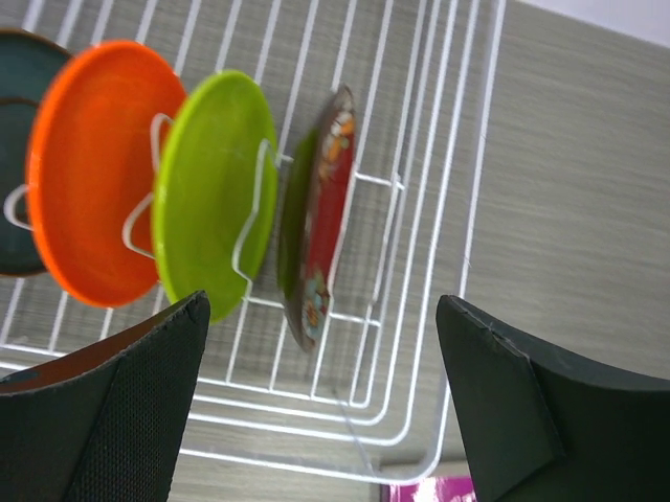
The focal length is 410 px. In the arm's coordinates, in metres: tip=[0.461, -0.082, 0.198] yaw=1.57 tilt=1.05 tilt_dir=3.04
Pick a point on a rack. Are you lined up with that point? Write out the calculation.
Rack: pixel (326, 388)
Where the gripper would land if lowered vertically: (305, 308)
Error right in the image ≈ 0.031 m
Error up in the image ≈ -0.058 m
Image right, in the arm's axes = (cos(yaw), sin(yaw)) = (cos(1.57), sin(1.57)) = (0.001, 1.000)
Image up, in the arm's axes = (-sin(yaw), cos(yaw)) = (-1.000, 0.001)
Move = error right × image right + error up × image up = 0.031 × (0.001, 1.000) + (-0.058) × (-1.000, 0.001) = (0.058, 0.031) m
Target = tip + move = (0.461, -0.082) + (0.058, 0.031) = (0.519, -0.051) m
Length of the move = √(0.058² + 0.031²) = 0.066 m
Lined up (within 0.02 m)? 0.066 ≥ 0.02, so no
